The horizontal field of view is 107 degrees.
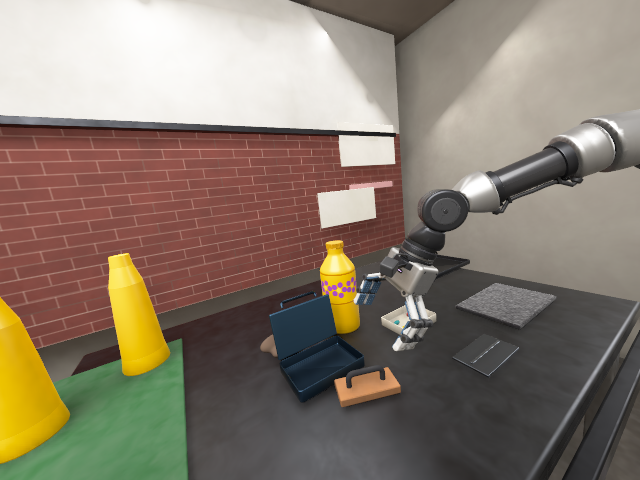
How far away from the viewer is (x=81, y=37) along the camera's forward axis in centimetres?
118.0

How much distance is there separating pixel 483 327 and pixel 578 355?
18.6 centimetres

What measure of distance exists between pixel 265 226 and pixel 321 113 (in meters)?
1.004

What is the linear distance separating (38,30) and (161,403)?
1.736 m

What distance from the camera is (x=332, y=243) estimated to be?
719mm

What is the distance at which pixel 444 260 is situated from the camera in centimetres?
130.2

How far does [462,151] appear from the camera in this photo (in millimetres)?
2057

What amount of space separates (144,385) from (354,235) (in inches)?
70.77

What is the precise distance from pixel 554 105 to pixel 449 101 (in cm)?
74.0

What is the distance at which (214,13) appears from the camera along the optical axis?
1.459 m

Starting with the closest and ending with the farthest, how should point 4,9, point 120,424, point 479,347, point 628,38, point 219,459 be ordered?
point 219,459 → point 120,424 → point 479,347 → point 4,9 → point 628,38

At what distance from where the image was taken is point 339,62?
1.935 m

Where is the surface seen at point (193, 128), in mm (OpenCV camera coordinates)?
(-725, -639, 1369)

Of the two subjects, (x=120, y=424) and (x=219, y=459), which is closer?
(x=219, y=459)

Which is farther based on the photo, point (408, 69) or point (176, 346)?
point (408, 69)

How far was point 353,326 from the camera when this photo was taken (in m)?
0.733

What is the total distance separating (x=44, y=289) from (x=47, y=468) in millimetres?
1194

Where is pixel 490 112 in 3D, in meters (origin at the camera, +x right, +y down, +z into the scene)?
(1.308, -0.978, 1.833)

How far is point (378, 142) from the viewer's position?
6.889ft

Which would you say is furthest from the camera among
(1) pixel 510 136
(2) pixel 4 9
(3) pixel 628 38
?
(1) pixel 510 136

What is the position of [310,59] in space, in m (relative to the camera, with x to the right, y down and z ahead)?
(-0.072, -1.364, 1.805)

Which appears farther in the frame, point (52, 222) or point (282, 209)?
point (282, 209)

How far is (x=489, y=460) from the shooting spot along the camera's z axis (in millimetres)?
363
